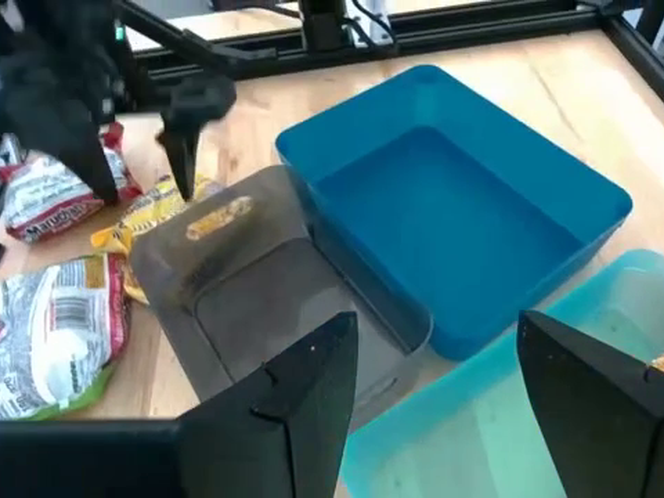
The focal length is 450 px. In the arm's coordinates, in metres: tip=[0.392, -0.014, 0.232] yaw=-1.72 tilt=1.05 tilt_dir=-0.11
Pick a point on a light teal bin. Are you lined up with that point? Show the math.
Light teal bin: at (454, 444)
Going straight down, the gripper lands: below the picture
Gap right in the picture ≈ 0.012 m
Gap up in the picture ≈ 0.036 m
Picture right, in the arm's axes = (cos(yaw), sin(yaw)) = (cos(-1.72), sin(-1.72)) = (-0.149, -0.989)
Picture up, in the arm's axes = (-sin(yaw), cos(yaw)) = (0.989, -0.149)
Move = gap right · picture right + gap up · picture up = 0.012 · (-0.149, -0.989) + 0.036 · (0.989, -0.149) = (0.034, -0.017) m
Goal = tip + move = (0.392, -0.014) + (0.034, -0.017) = (0.426, -0.031) m
Distance to move = √(0.034² + (-0.017)²) = 0.038 m
Lined up (within 0.02 m)? 0.038 ≥ 0.02, so no
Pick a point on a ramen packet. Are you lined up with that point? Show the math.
Ramen packet: at (159, 205)
Going straight down, the gripper lands: below the picture
Gap right in the picture ≈ -0.223 m
Gap up in the picture ≈ 0.217 m
Picture right, in the arm's axes = (cos(yaw), sin(yaw)) = (cos(-1.72), sin(-1.72)) = (-0.149, -0.989)
Picture up, in the arm's axes = (-sin(yaw), cos(yaw)) = (0.989, -0.149)
Move = gap right · picture right + gap up · picture up = -0.223 · (-0.149, -0.989) + 0.217 · (0.989, -0.149) = (0.248, 0.188) m
Goal = tip + move = (0.392, -0.014) + (0.248, 0.188) = (0.640, 0.174) m
Distance to move = √(0.248² + 0.188²) = 0.311 m
Lined up (within 0.02 m)? 0.311 ≥ 0.02, so no
